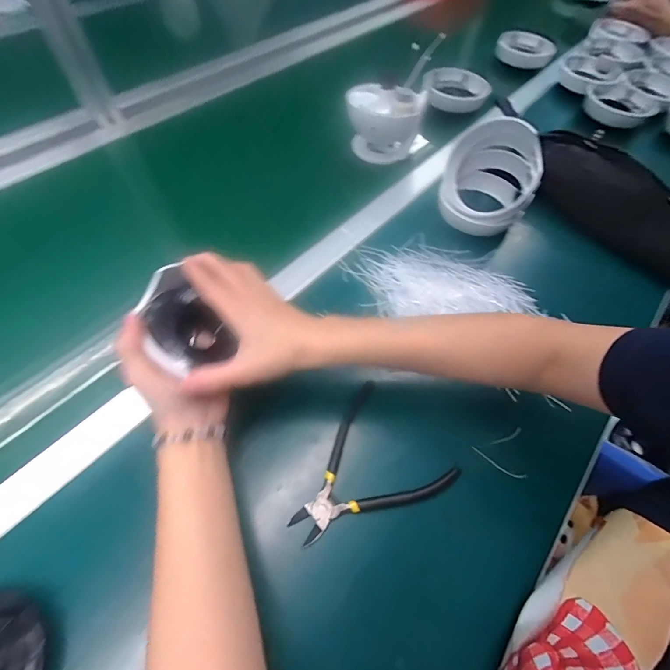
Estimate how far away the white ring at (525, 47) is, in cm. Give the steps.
Opposite edges: (496, 42), (553, 57)
Physical size across the line of sight ≈ 13.0 cm
Size in the image = √((553 − 496)² + (57 − 42)²) = 59 px
Focal length ≈ 350 px
Depth = focal length × physical size / size in the image = 350 × 13.0 / 59 = 77.1 cm
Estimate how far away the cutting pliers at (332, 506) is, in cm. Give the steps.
Opposite edges: (287, 525), (460, 469)
Physical size across the line of sight ≈ 16.7 cm
Size in the image = √((460 − 287)² + (525 − 469)²) = 182 px
Depth = focal length × physical size / size in the image = 350 × 16.7 / 182 = 32.1 cm
